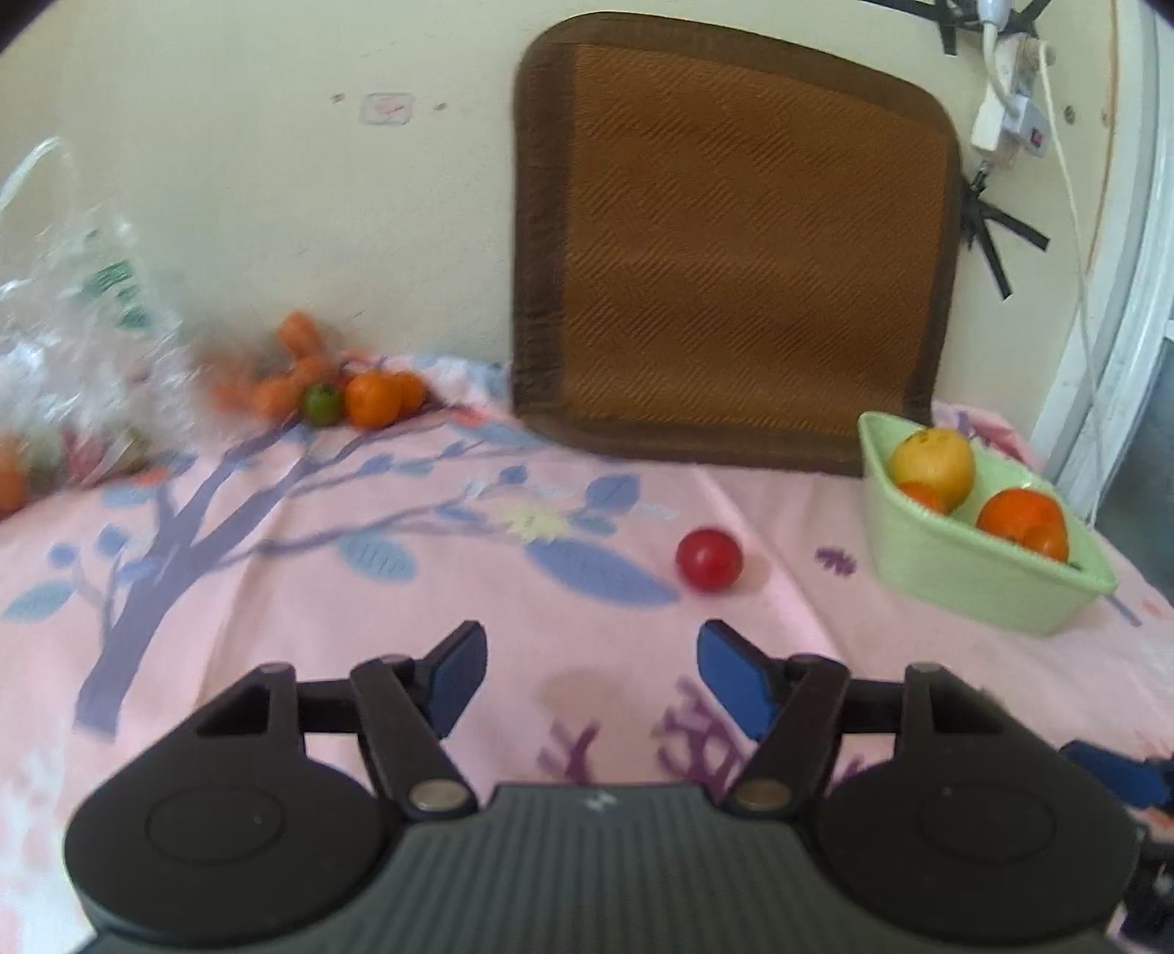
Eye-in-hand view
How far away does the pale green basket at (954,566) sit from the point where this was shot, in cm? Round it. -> Estimated at 23 centimetres.
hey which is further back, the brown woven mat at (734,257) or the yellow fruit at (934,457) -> That would be the brown woven mat.
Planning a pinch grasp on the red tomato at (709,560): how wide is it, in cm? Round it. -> Around 3 centimetres across.
